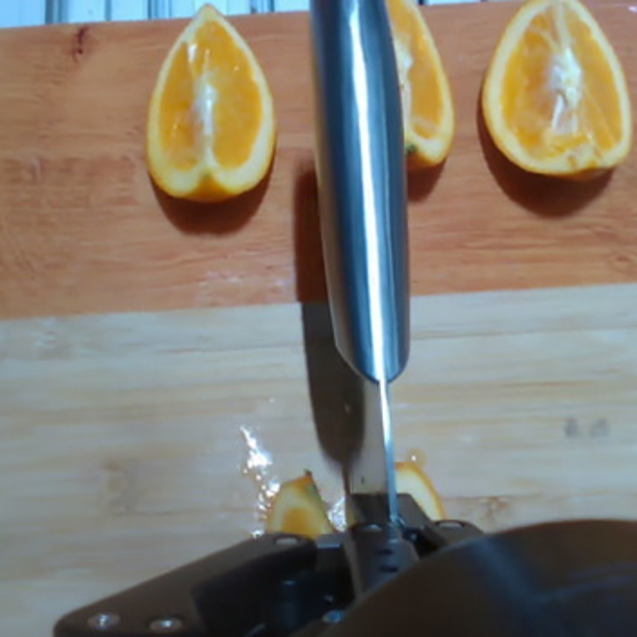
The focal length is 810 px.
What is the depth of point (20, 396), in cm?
29.6
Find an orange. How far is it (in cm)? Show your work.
Pixel: (213, 110)
Edges: (150, 103), (271, 103)
Apparent span = 271 - 150 = 121 px
Real span ~ 4.8 cm
Depth = focal length * real span / apparent span = 810 * 4.8 / 121 = 32.1 cm
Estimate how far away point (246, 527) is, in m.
0.281
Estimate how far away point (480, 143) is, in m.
0.334
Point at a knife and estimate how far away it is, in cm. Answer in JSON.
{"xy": [361, 172], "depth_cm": 20.3}
